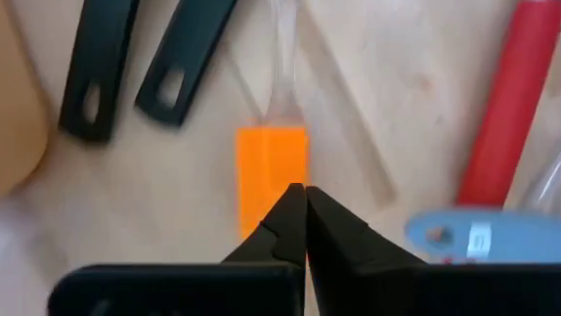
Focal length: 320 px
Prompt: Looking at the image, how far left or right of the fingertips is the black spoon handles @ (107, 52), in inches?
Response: 3.5 inches to the left

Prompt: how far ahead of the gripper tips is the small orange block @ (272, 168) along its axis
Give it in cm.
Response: 2.5 centimeters

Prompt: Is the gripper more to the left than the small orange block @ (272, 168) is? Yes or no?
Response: no

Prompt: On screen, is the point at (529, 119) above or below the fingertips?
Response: above

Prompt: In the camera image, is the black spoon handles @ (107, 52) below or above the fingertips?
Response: above

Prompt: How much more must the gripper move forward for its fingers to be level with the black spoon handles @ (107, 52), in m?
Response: 0.056 meters

